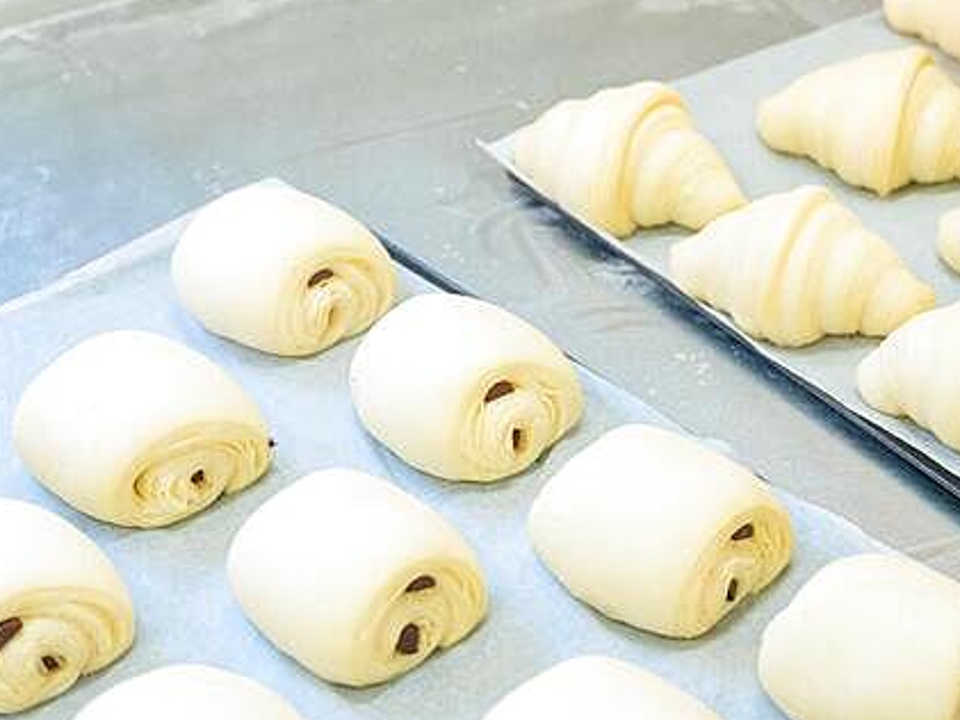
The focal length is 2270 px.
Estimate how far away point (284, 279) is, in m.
1.53
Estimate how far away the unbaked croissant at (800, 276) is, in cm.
152.8
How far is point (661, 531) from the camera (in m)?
1.31
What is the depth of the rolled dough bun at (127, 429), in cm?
138.7
